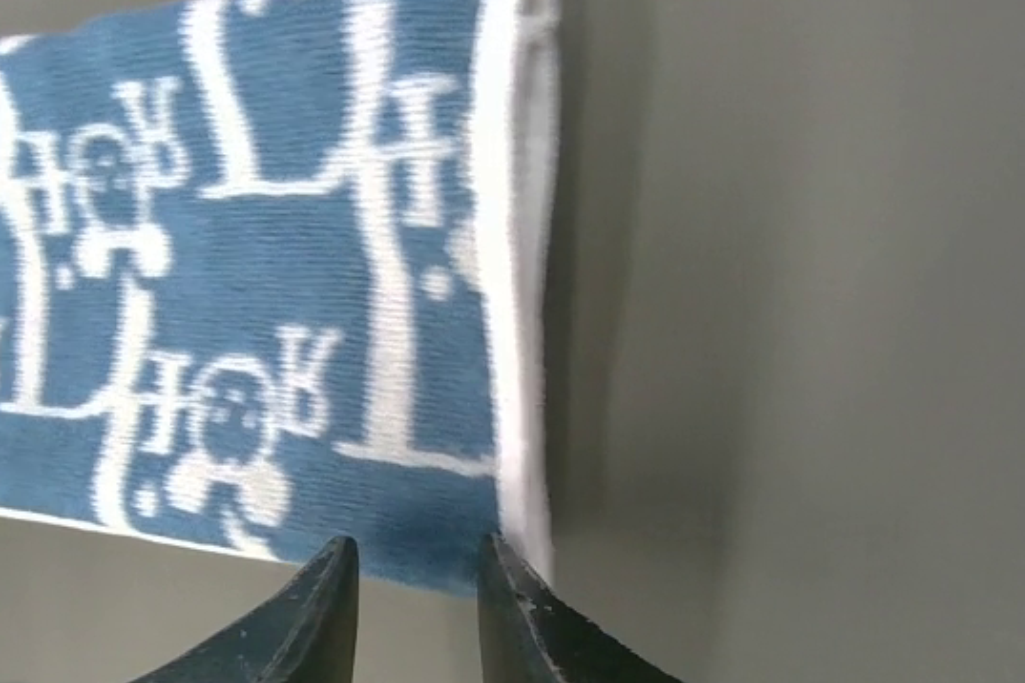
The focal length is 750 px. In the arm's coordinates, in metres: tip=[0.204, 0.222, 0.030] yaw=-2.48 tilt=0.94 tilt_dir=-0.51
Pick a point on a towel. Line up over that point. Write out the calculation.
Towel: at (184, 271)
Where the gripper would land: (420, 551)
Error right in the image: about -0.062 m
Error up in the image: about 0.060 m
Image right, in the arm's axes = (cos(yaw), sin(yaw)) = (cos(-2.48), sin(-2.48)) = (-0.789, -0.614)
Image up, in the arm's axes = (-sin(yaw), cos(yaw)) = (0.614, -0.789)
Move = error right * image right + error up * image up = -0.062 * (-0.789, -0.614) + 0.060 * (0.614, -0.789) = (0.086, -0.009) m
New position = tip + move = (0.204, 0.222) + (0.086, -0.009) = (0.290, 0.213) m
Length of the move = sqrt(0.086^2 + (-0.009)^2) = 0.086 m
Lined up before the move (within 0.02 m)? 0.086 >= 0.02, so no
